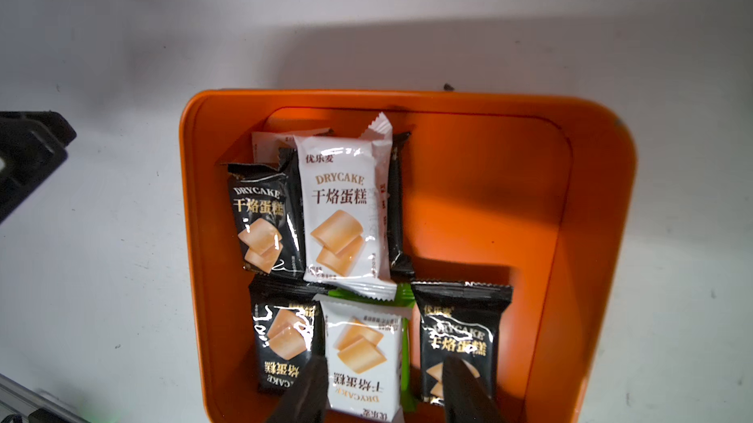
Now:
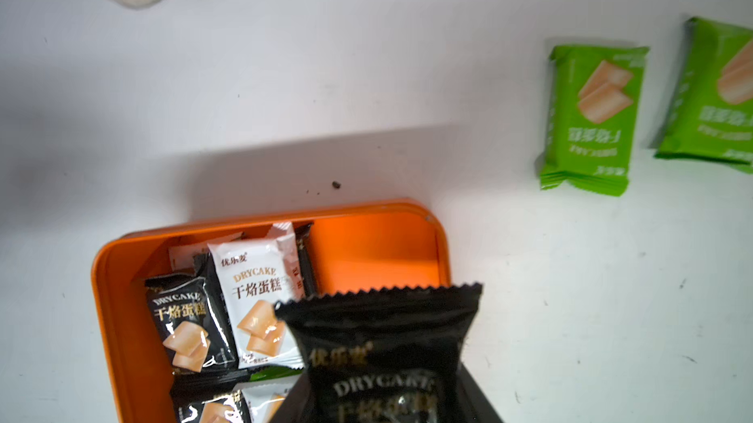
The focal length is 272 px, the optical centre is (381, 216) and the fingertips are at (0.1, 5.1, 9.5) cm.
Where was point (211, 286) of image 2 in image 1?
[292, 185]
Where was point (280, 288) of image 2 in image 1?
[365, 201]
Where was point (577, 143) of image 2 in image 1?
out of view
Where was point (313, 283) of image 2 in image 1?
[399, 207]
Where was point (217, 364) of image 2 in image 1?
[287, 271]
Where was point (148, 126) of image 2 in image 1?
out of view
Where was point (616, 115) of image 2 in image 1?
out of view
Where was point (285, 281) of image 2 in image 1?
[372, 194]
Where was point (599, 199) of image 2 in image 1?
out of view
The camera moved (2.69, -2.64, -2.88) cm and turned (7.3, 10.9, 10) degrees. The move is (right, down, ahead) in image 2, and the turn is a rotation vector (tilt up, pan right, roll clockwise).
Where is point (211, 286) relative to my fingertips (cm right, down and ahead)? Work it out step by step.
Same point in image 1: (292, 185)
Lens distortion: small, but non-square pixels can throw off triangulation
Depth by eye ≈ 16.2 cm
Right of the camera ≈ -10.1 cm
Down from the camera ≈ 3.9 cm
From the fingertips = (right, down, depth) - fingertips = (-10.1, 3.9, 16.2) - (0.1, 5.1, 9.5) = (-10.2, -1.2, 6.7) cm
Between the fingers? no
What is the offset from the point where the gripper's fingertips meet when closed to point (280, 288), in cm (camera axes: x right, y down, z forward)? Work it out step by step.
Same point in image 1: (365, 201)
Lens distortion: small, but non-square pixels can throw off triangulation
Depth by eye ≈ 16.0 cm
Right of the camera ≈ -5.9 cm
Down from the camera ≈ 4.0 cm
From the fingertips = (right, down, depth) - fingertips = (-5.9, 4.0, 16.0) - (0.1, 5.1, 9.5) = (-6.0, -1.1, 6.5) cm
Between the fingers? no
